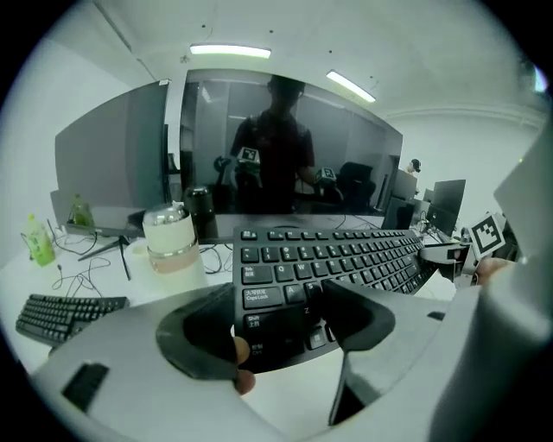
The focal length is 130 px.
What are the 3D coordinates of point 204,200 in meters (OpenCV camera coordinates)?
(-0.178, -0.047, 0.291)

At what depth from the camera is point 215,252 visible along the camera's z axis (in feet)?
1.32

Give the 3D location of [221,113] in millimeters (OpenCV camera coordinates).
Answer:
(-130, -249, 240)

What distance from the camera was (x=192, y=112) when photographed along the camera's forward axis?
0.724ft

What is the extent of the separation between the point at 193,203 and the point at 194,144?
0.15 meters

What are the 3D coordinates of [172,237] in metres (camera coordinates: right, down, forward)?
(-0.141, 0.024, 0.147)

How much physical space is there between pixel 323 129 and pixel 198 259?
42.8 cm

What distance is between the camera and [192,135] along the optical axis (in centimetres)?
24.7

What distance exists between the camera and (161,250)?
139mm

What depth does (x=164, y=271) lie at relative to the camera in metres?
0.15

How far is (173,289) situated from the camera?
0.543 feet

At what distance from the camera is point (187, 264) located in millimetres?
170

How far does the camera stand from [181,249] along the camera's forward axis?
0.518ft

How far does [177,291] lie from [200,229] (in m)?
0.15

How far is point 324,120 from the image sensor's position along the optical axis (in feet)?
0.97

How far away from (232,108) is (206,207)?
248mm
